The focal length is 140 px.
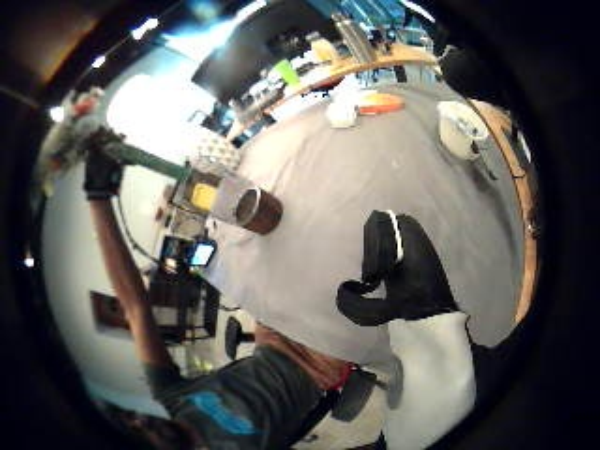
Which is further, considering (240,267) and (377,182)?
(240,267)

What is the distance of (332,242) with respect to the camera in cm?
29.5

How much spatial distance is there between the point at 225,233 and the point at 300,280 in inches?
16.66

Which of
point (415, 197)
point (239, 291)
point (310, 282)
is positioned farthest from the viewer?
point (239, 291)

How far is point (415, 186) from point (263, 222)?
0.345m

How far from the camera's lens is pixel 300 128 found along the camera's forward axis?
0.458 meters

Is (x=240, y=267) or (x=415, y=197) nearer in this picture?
(x=415, y=197)

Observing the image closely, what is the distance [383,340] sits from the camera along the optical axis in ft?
0.616

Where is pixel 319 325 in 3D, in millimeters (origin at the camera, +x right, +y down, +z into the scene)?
(61, 187, 266)

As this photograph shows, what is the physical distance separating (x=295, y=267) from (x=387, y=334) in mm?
237

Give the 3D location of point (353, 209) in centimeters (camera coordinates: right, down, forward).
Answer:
(13.2, -5.4, 28.4)

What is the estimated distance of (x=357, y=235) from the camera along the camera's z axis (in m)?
0.268

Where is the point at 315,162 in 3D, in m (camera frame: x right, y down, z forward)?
(0.073, -0.204, 0.376)

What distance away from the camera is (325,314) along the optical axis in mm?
266

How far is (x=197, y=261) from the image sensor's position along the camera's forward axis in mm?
610

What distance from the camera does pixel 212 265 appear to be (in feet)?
2.007

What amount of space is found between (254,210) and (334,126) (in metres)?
0.344

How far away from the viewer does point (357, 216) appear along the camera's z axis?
0.276m

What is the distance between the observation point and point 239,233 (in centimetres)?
52.6

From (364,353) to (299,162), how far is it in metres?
0.506

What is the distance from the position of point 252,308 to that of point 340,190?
15.78 inches

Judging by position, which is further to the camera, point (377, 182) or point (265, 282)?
point (265, 282)

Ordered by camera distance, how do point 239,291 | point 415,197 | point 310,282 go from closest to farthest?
point 415,197
point 310,282
point 239,291
